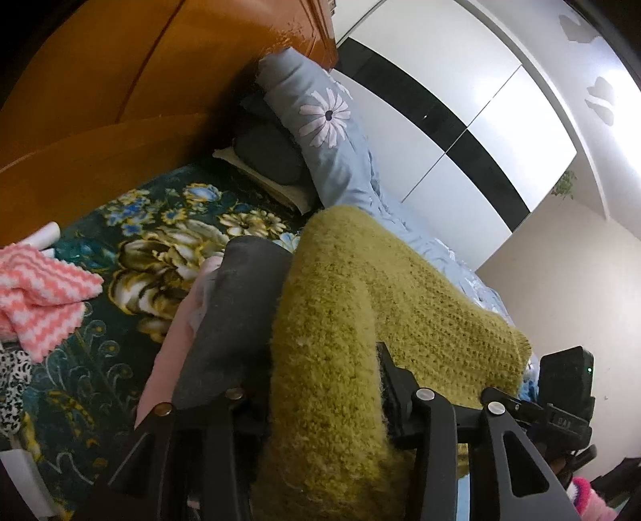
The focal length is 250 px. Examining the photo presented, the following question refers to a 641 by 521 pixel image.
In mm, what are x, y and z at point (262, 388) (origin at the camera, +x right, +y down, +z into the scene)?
(-22, 39, 80)

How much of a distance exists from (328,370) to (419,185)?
6.241 ft

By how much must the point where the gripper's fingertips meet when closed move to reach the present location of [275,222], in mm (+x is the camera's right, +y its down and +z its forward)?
(-100, -153, 357)

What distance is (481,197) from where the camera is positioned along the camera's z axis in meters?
1.645

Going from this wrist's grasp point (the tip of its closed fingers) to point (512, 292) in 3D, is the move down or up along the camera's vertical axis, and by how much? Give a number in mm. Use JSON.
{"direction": "down", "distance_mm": 133}

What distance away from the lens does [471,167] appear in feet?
4.982

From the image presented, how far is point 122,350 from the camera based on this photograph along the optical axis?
16.1cm

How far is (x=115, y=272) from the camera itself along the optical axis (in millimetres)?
201

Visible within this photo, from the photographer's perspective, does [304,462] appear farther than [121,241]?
No

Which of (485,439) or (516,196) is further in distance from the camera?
(516,196)

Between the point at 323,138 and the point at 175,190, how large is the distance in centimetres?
29.0

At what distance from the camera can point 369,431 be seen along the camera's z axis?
0.210 feet

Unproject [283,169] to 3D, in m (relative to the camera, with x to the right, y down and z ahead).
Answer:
(-0.090, -0.241, 0.494)

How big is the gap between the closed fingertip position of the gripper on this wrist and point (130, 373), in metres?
0.179

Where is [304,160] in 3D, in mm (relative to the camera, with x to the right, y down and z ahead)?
(-41, -249, 469)

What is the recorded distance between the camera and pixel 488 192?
1.607m

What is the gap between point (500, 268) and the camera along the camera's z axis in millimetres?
2997

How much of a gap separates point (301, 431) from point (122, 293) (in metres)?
0.247

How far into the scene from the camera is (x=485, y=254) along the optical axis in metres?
1.932

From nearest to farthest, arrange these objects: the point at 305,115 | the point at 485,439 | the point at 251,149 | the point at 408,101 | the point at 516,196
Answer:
the point at 485,439 < the point at 305,115 < the point at 251,149 < the point at 408,101 < the point at 516,196

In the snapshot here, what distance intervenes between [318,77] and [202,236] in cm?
38.8

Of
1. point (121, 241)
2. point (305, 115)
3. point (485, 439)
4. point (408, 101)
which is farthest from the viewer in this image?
point (408, 101)

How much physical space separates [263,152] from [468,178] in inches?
69.52

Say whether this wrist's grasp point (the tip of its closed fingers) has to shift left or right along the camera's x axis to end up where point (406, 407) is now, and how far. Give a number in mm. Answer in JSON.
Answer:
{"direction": "right", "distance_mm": 28}

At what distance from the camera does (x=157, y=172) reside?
1.126ft

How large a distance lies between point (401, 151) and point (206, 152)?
148.3 centimetres

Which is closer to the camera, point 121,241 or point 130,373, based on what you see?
point 130,373
